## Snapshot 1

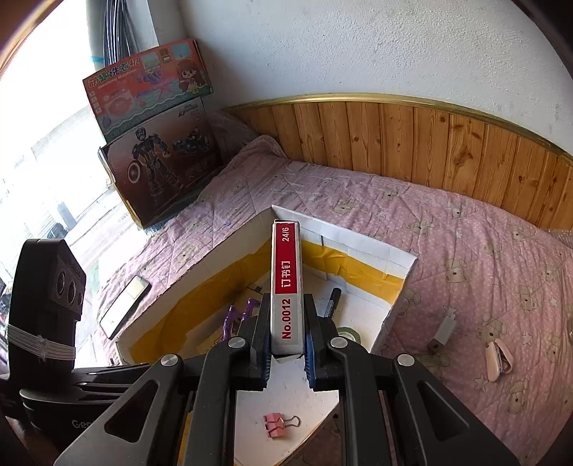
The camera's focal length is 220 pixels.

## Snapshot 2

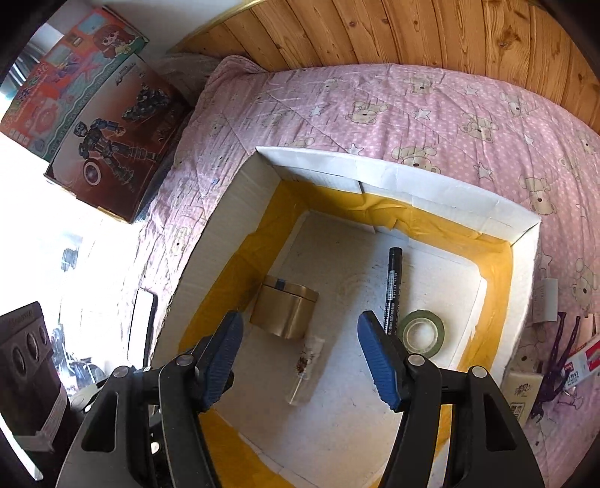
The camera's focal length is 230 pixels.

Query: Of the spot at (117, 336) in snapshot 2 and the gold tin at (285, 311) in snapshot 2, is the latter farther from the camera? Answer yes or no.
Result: No.
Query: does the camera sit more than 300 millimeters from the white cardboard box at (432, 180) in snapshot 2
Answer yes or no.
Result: No.
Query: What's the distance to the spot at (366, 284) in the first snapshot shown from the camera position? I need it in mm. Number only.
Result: 286
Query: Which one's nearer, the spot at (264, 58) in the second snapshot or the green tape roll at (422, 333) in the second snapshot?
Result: green tape roll at (422, 333) in the second snapshot
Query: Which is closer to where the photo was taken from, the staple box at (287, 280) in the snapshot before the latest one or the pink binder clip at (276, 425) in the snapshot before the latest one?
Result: staple box
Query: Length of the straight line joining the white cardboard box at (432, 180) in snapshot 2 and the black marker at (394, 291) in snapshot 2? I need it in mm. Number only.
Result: 116
